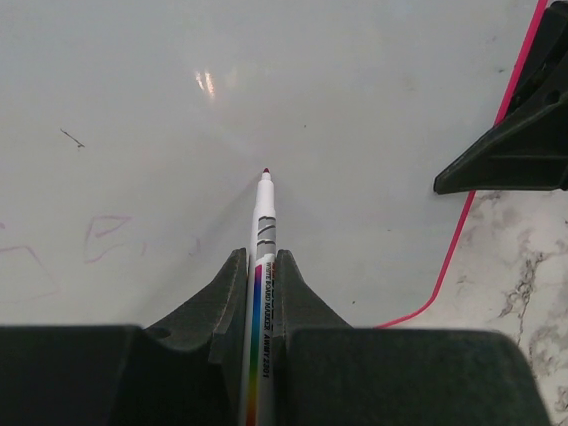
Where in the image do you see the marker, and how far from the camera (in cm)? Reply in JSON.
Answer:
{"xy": [263, 235], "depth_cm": 15.5}

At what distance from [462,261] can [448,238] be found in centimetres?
14.4

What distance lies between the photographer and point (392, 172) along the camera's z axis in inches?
9.26

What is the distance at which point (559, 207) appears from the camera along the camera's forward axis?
471mm

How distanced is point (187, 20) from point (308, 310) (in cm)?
12.0

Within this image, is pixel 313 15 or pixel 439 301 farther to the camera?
pixel 439 301

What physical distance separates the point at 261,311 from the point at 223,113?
0.099 meters

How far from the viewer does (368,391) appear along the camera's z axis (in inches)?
1.29

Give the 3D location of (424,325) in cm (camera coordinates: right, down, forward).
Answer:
(13.6, 10.9, 37.9)

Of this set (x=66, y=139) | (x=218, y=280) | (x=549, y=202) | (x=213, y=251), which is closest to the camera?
(x=218, y=280)

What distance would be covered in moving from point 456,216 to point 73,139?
0.811 ft

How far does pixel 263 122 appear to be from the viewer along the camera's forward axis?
0.609 ft

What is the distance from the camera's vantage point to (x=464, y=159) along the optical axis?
24.5 centimetres

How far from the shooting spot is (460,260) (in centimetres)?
42.0

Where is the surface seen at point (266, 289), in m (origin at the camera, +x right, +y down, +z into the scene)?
(-0.005, 0.024, 0.121)

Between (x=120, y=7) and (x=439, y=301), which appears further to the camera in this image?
(x=439, y=301)

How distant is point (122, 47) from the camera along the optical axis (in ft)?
0.476

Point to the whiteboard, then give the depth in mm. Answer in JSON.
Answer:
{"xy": [258, 65], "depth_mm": 168}

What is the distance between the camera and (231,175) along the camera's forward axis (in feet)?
0.648
